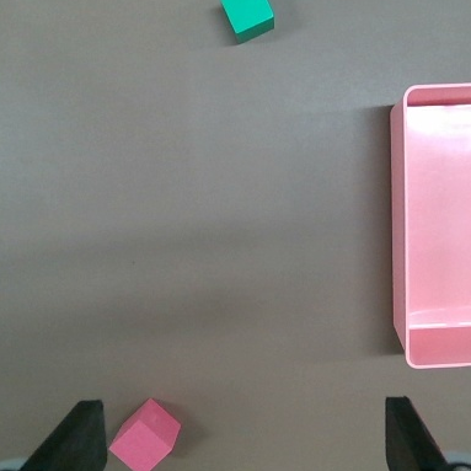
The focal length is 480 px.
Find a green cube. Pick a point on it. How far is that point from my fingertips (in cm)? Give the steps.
Where the fingertips would meet: at (245, 405), depth ≈ 16.4 cm
Green cube: at (245, 3), depth ≈ 54.9 cm
Ahead = object depth - fingertip depth = 54.9 - 16.4 = 38.5 cm
Right of the fingertips ≈ -2.6 cm
Down from the fingertips ≈ -32.5 cm
Total distance = √(ahead² + right² + down²) = √(38.5² + (-2.6)² + (-32.5)²) = 50.5 cm
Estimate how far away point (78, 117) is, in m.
0.610
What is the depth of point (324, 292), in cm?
64.6
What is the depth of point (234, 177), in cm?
62.2
